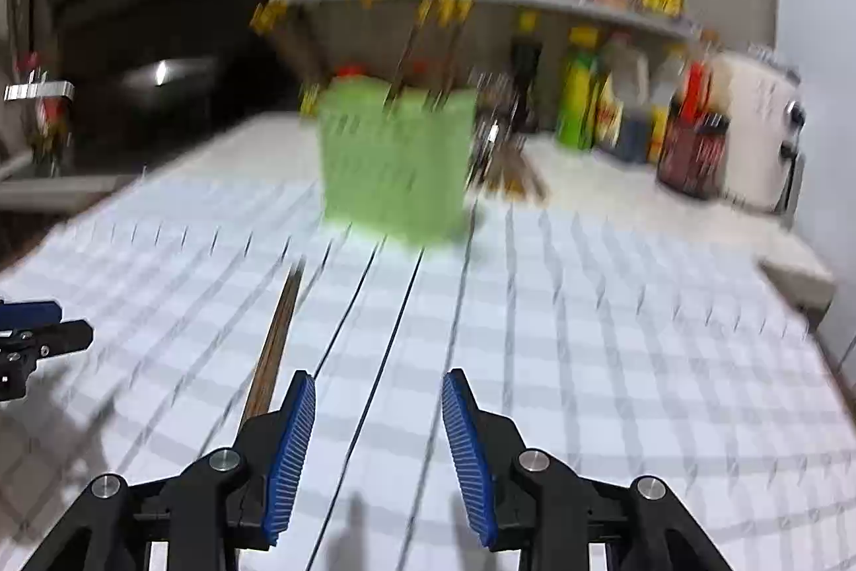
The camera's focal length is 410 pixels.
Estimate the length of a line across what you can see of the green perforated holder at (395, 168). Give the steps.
Actual size ≈ 13.7 cm
Opposite edges: (320, 155), (467, 168)
Apparent size = √((467 - 320)² + (168 - 155)²) = 148 px
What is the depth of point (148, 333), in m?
0.27
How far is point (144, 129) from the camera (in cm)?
68.8
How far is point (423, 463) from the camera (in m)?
0.19
